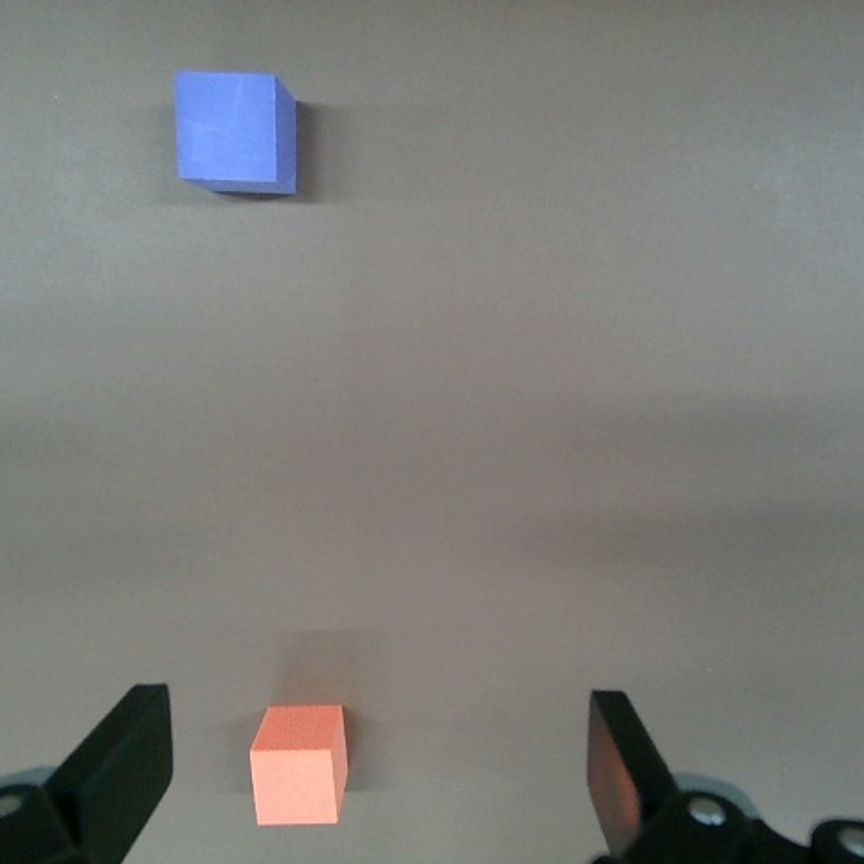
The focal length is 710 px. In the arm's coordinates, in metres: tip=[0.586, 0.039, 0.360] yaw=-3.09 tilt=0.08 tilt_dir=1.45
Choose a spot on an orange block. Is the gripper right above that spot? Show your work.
Orange block: pixel (296, 761)
Going straight down, the gripper lands at: (419, 429)
Error right in the picture: about -0.093 m
Error up in the picture: about -0.236 m
Picture right, in the arm's axes = (cos(yaw), sin(yaw)) = (cos(-3.09), sin(-3.09)) = (-0.999, -0.052)
Picture up, in the arm's axes = (-sin(yaw), cos(yaw)) = (0.052, -0.999)
Move = error right * picture right + error up * picture up = -0.093 * (-0.999, -0.052) + (-0.236) * (0.052, -0.999) = (0.081, 0.241) m
New position = tip + move = (0.586, 0.039) + (0.081, 0.241) = (0.667, 0.280) m
Distance to move = sqrt(0.081^2 + 0.241^2) = 0.254 m
Lined up (within 0.02 m)? 0.254 >= 0.02, so no
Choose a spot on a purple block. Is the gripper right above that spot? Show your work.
Purple block: pixel (230, 129)
Going straight down, the gripper lands at: (419, 429)
Error right in the picture: about -0.106 m
Error up in the picture: about 0.192 m
Picture right, in the arm's axes = (cos(yaw), sin(yaw)) = (cos(-3.09), sin(-3.09)) = (-0.999, -0.052)
Picture up, in the arm's axes = (-sin(yaw), cos(yaw)) = (0.052, -0.999)
Move = error right * picture right + error up * picture up = -0.106 * (-0.999, -0.052) + 0.192 * (0.052, -0.999) = (0.116, -0.186) m
New position = tip + move = (0.586, 0.039) + (0.116, -0.186) = (0.702, -0.147) m
Distance to move = sqrt(0.116^2 + (-0.186)^2) = 0.219 m
Lined up (within 0.02 m)? 0.219 >= 0.02, so no
